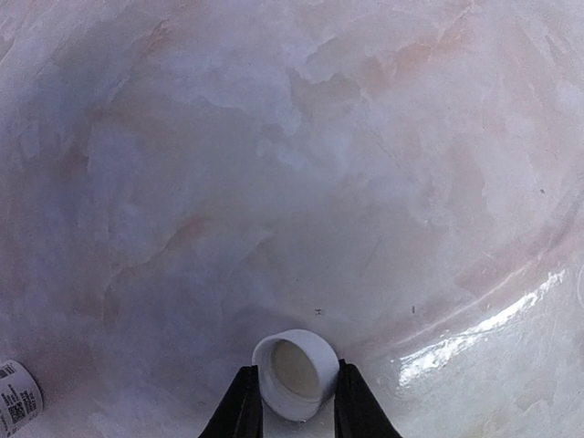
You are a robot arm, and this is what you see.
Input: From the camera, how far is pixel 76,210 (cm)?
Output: 10.5
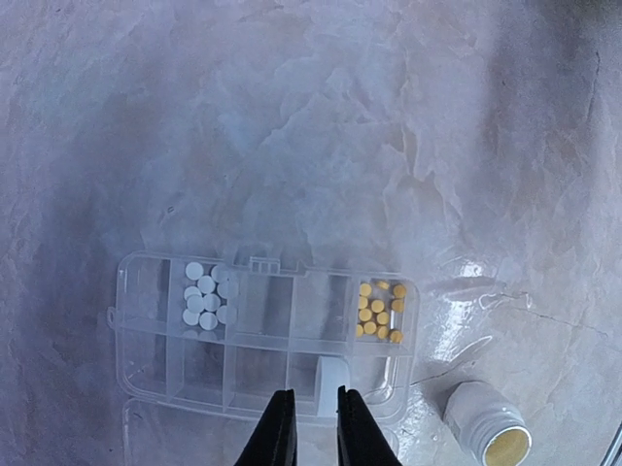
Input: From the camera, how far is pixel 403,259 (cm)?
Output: 15.0
